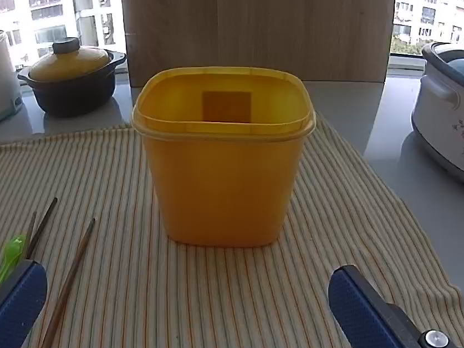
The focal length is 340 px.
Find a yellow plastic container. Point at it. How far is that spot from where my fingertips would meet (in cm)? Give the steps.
Where the fingertips would meet: at (188, 257), depth: about 12.9 cm
Yellow plastic container: at (224, 134), depth: about 23.4 cm
Forward = object depth - fingertip depth = 23.4 - 12.9 = 10.5 cm
Right of the fingertips: about 2.6 cm
Down from the fingertips: about -5.6 cm
Straight-line distance = sqrt(forward^2 + right^2 + down^2) = sqrt(10.5^2 + 2.6^2 + (-5.6)^2) = 12.2 cm
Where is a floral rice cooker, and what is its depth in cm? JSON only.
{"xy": [458, 109], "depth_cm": 33.1}
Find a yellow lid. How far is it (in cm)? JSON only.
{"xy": [70, 61], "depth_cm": 53.2}
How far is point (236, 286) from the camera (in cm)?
29.0
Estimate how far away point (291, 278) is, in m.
0.290
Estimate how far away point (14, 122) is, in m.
0.568
